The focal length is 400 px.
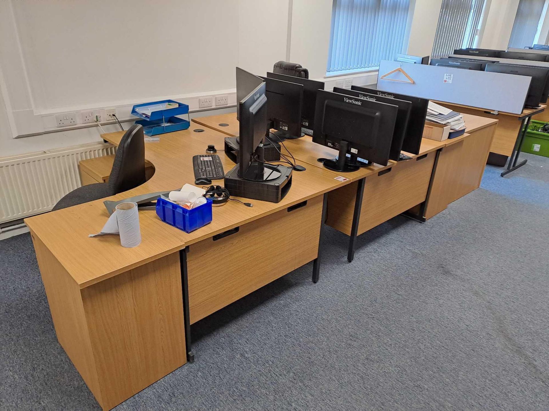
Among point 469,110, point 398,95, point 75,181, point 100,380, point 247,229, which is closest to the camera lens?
point 100,380

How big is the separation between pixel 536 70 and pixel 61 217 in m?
4.71

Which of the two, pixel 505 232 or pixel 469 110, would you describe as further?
pixel 469 110

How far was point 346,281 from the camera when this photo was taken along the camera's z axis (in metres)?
2.60

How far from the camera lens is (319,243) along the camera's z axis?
245cm

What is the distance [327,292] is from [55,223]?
157 centimetres

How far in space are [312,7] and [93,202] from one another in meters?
3.37

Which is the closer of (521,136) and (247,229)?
(247,229)

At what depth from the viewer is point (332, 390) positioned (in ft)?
6.01

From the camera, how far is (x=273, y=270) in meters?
2.20

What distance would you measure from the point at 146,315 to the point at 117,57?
2176 mm

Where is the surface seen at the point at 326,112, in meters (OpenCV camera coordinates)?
(0.32, -0.58, 2.45)

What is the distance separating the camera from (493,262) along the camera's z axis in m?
2.88

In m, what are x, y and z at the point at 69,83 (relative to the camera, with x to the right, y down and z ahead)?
(-1.46, -0.86, 2.81)

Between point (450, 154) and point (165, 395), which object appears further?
point (450, 154)

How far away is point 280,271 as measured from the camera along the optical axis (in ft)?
7.38

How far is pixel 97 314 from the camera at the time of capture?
1471mm

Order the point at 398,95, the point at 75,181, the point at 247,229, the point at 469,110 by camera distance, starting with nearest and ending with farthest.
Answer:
the point at 247,229 < the point at 398,95 < the point at 75,181 < the point at 469,110

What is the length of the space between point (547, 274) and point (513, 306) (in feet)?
1.88

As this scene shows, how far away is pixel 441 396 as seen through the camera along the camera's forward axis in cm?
183

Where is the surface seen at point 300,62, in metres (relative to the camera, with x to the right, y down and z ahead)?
(0.29, -1.57, 4.35)

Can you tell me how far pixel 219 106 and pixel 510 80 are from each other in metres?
2.90

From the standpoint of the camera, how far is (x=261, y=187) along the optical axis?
1.98m
